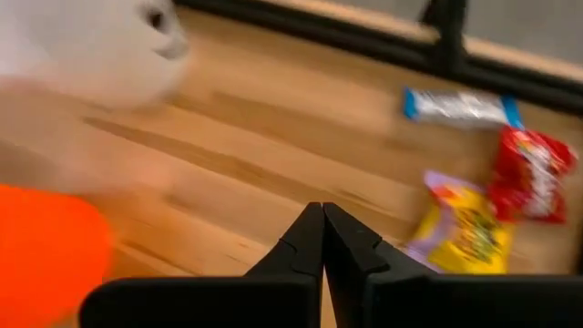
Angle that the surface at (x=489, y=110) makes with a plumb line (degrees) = 72
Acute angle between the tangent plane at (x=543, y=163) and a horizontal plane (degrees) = 12
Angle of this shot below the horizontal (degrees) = 79
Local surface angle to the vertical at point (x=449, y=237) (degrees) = 78
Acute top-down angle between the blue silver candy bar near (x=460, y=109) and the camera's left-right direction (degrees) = 5
